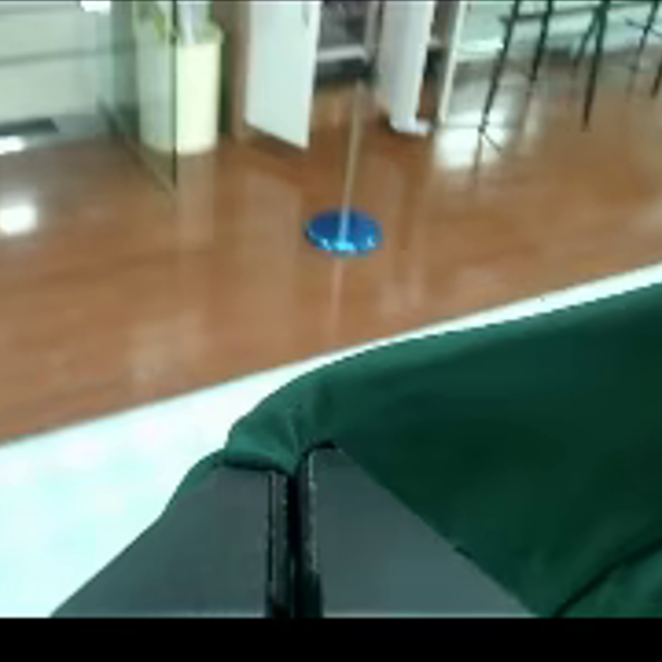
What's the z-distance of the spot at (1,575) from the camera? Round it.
80 centimetres
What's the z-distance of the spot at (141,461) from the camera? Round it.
93 centimetres
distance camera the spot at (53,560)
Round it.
82 centimetres
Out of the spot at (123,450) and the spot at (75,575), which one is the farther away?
the spot at (123,450)
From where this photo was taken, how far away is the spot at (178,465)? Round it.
93 centimetres
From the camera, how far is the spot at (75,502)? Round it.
88 centimetres
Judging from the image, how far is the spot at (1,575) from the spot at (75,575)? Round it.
7 centimetres
